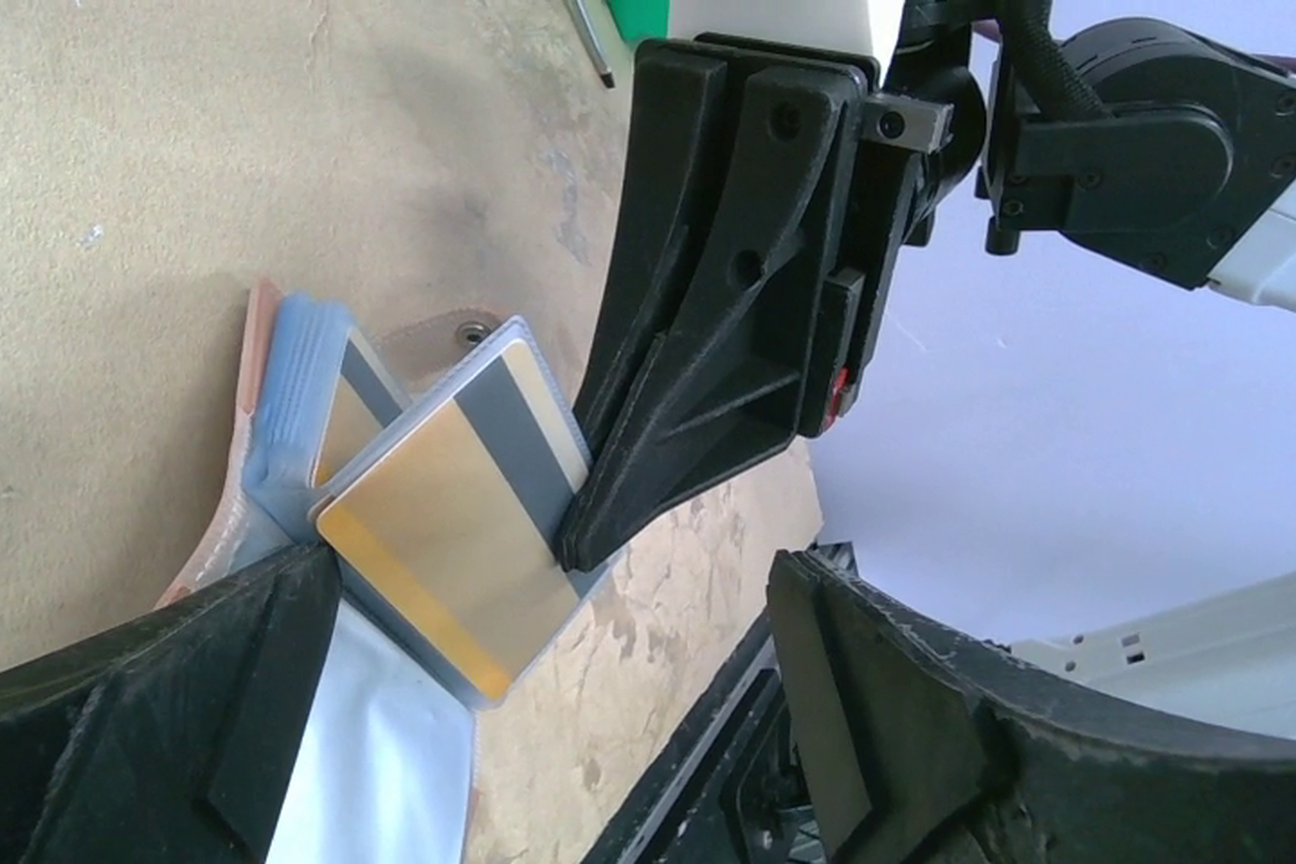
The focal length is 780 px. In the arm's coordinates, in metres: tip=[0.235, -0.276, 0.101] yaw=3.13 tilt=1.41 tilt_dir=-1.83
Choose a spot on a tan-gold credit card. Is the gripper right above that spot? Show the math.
Tan-gold credit card: pixel (438, 513)
Spot straight below the gripper: (438, 583)
Gap right in the image ≈ -0.008 m
Gap up in the image ≈ 0.012 m
Image right, in the arm's axes = (cos(yaw), sin(yaw)) = (cos(3.13), sin(3.13)) = (-1.000, 0.012)
Image up, in the arm's axes = (-sin(yaw), cos(yaw)) = (-0.012, -1.000)
Move = gap right · image right + gap up · image up = -0.008 · (-1.000, 0.012) + 0.012 · (-0.012, -1.000) = (0.008, -0.012) m
Goal = tip + move = (0.235, -0.276) + (0.008, -0.012) = (0.243, -0.288) m
Distance to move = √(0.008² + (-0.012)²) = 0.014 m
Lined up (within 0.02 m)? 0.014 < 0.02, so yes
